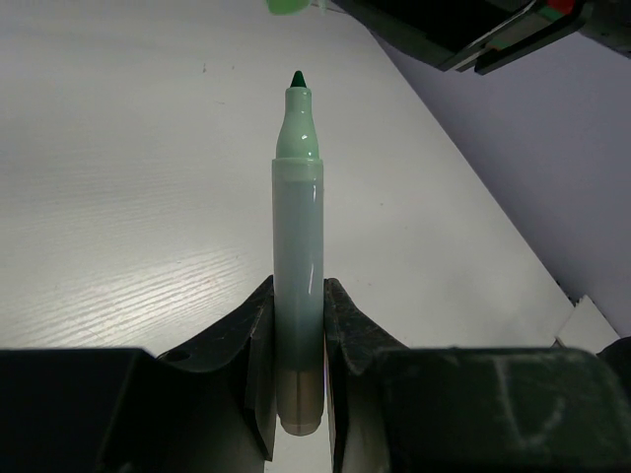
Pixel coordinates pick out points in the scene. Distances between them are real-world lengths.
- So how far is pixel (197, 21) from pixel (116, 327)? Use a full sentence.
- As the crow flies, pixel (197, 21) to pixel (116, 327) is 40.8 centimeters.
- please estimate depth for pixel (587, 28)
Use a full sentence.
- From the lens, pixel (587, 28) is about 12.6 centimeters away.
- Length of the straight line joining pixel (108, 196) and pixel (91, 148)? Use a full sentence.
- The distance from pixel (108, 196) to pixel (91, 148) is 4.9 centimeters.
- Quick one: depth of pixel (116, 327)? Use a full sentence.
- In camera coordinates, pixel (116, 327) has a depth of 25.8 centimeters.
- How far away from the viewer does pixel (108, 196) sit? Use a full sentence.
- The distance from the camera to pixel (108, 196) is 30.3 centimeters.
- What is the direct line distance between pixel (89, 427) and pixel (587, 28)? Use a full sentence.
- The straight-line distance between pixel (89, 427) and pixel (587, 28) is 16.7 centimeters.
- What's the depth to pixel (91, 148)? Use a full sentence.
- From where the picture was taken, pixel (91, 148) is about 31.5 centimeters away.
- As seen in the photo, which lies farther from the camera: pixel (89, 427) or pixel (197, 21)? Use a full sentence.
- Seen from the camera, of pixel (89, 427) and pixel (197, 21) the further one is pixel (197, 21).
